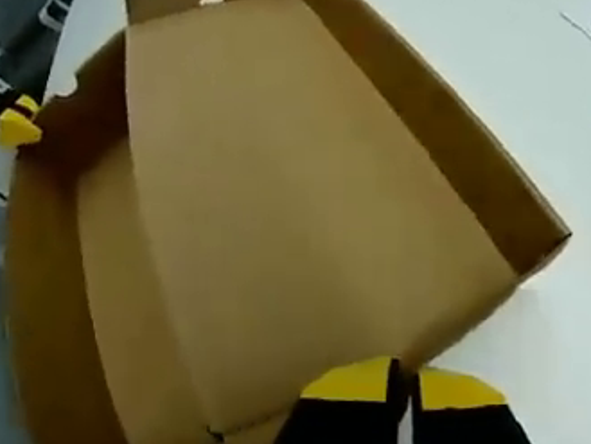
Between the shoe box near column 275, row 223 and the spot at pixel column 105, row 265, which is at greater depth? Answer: The spot at pixel column 105, row 265.
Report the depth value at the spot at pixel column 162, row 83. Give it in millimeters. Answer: 219 millimeters.
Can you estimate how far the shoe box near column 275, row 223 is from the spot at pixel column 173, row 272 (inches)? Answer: 2.0 inches.
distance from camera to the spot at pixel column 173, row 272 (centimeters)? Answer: 15.3 centimeters.
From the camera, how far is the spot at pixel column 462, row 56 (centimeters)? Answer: 24.1 centimeters.
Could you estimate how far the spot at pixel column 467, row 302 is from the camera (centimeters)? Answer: 14.4 centimeters.
